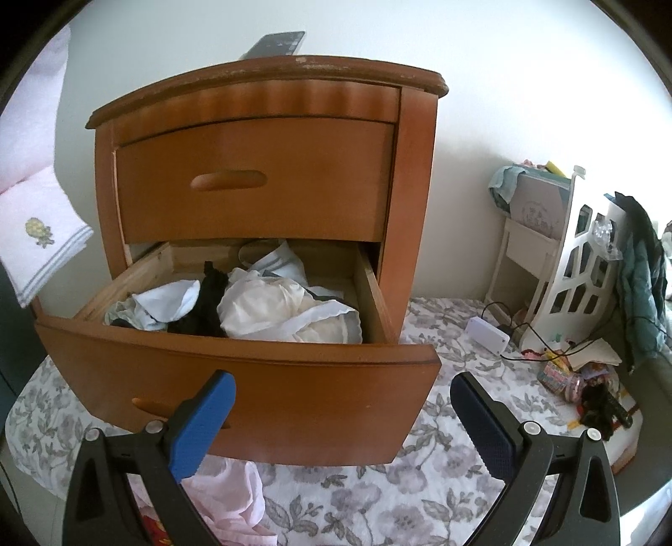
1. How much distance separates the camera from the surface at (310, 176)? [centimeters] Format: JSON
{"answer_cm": 27.1}
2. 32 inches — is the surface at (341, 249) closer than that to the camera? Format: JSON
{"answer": true}
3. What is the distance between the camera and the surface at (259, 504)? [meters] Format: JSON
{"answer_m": 0.227}
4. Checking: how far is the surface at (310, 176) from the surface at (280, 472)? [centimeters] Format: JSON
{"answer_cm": 39.0}
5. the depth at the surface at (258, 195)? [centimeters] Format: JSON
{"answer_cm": 27.8}
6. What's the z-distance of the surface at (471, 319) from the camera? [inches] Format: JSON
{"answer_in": 23.2}
